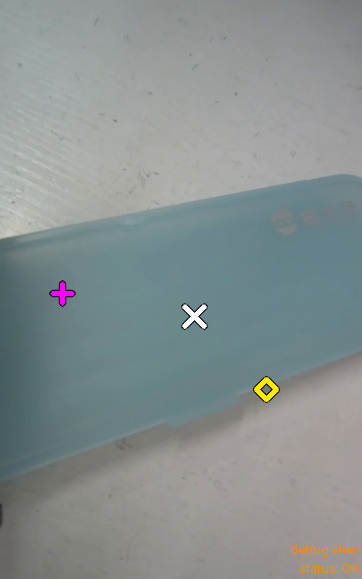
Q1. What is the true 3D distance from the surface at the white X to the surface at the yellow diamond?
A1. Close to 40mm.

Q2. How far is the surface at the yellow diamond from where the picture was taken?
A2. Estimated at 119mm.

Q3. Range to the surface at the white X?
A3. Roughly 118mm.

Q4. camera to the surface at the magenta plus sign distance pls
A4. Estimated at 110mm.

